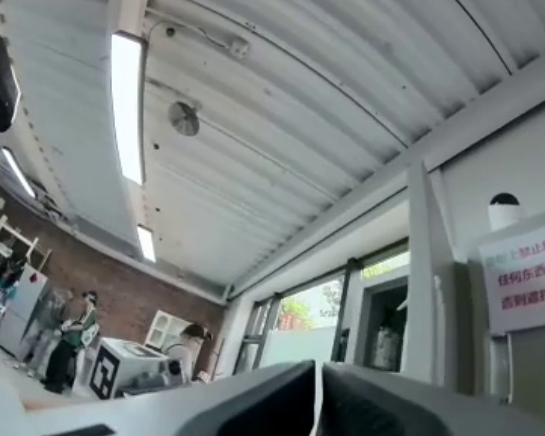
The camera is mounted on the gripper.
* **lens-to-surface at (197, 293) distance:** 4.63 meters.
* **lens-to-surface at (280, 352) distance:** 2.40 meters.
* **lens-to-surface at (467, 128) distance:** 0.85 meters.
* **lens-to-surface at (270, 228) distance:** 2.52 meters.
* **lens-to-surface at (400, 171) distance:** 1.22 meters.
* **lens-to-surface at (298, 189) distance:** 1.93 meters.
